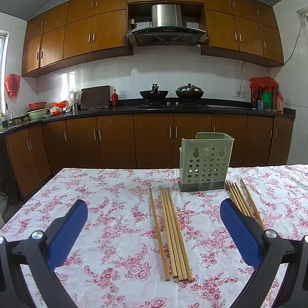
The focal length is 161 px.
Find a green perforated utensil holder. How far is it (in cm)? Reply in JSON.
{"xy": [205, 165], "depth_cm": 38.1}
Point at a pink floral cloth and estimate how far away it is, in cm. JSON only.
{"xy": [108, 221], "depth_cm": 30.0}
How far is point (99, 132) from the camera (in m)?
1.520
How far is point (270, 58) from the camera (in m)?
1.307
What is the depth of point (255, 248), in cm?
6.1
